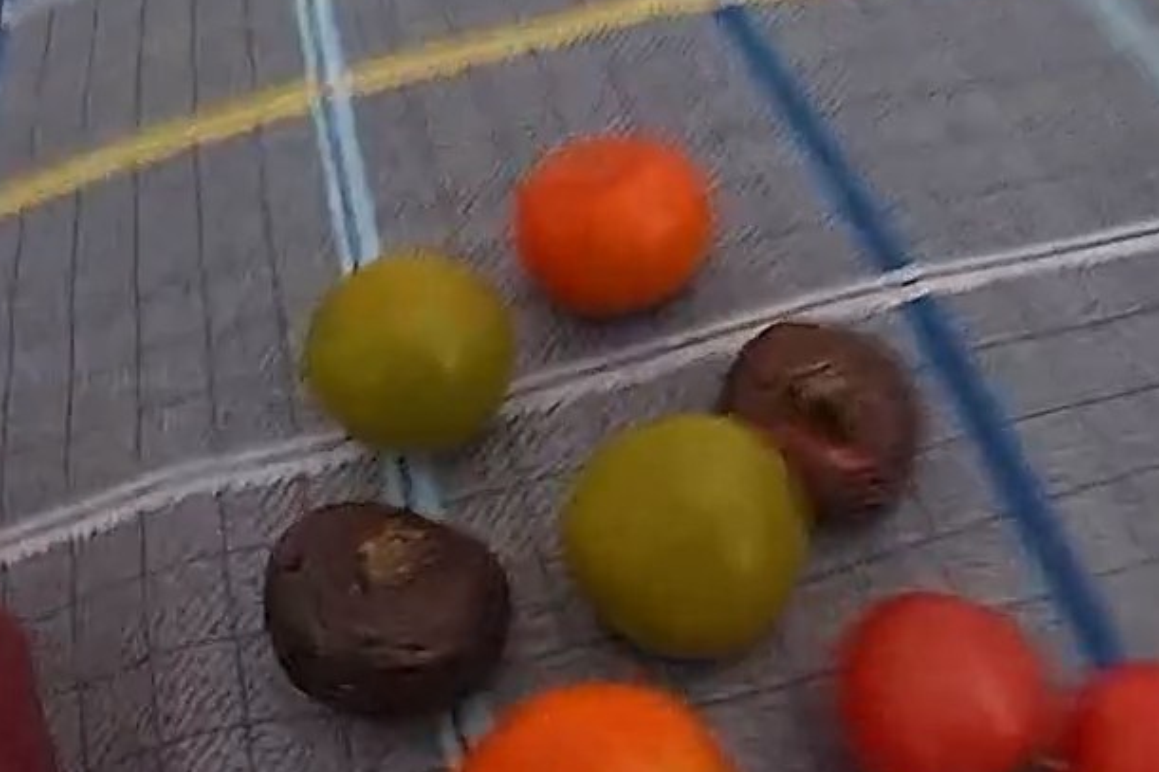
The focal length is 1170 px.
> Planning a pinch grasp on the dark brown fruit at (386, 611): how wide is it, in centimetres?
approximately 3.7 centimeters
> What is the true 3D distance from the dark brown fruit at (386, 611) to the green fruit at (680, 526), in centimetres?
approximately 4.5 centimeters
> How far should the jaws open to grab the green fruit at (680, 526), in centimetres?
approximately 3.6 centimeters
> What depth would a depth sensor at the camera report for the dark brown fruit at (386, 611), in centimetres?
approximately 17.3 centimeters
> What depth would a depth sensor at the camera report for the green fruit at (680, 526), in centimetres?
approximately 16.6 centimeters
